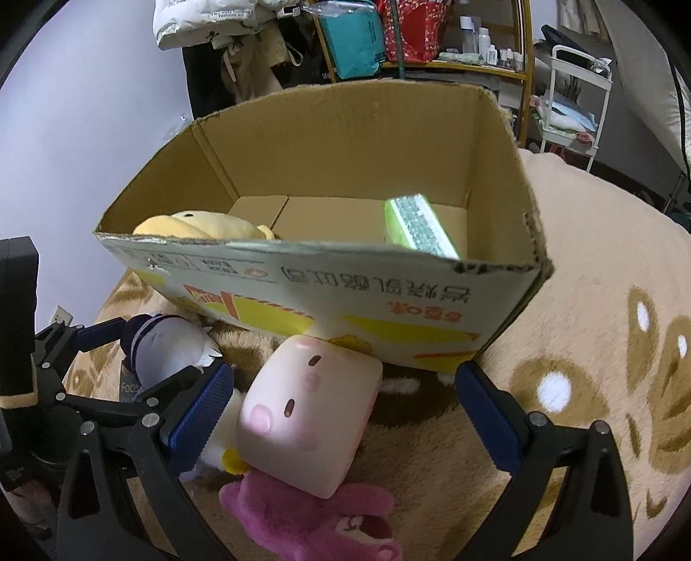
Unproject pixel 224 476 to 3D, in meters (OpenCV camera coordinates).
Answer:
(-0.082, 0.130, 0.134)

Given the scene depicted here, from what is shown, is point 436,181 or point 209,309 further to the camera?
point 436,181

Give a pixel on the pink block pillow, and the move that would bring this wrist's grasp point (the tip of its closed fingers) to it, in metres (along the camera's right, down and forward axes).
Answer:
[309,414], offset (-0.015, 0.015, -0.032)

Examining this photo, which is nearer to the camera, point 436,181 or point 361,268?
point 361,268

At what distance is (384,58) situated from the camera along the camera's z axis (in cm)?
63.3

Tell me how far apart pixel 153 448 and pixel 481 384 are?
0.350ft

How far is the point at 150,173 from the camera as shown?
0.526 ft

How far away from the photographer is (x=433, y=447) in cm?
12.5

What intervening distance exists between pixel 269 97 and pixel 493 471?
0.29 metres

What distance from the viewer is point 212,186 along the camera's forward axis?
0.23 metres

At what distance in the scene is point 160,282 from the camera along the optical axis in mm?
147

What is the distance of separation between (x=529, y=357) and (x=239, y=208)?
293mm

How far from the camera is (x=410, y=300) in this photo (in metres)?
0.08

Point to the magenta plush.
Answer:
(311, 518)

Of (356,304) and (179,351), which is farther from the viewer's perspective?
(179,351)

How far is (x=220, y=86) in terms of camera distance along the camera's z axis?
2.138 ft

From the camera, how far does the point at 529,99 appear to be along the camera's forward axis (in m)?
0.53

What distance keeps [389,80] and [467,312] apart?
153 mm

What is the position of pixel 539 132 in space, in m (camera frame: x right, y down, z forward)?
(0.591, -0.468, 0.542)
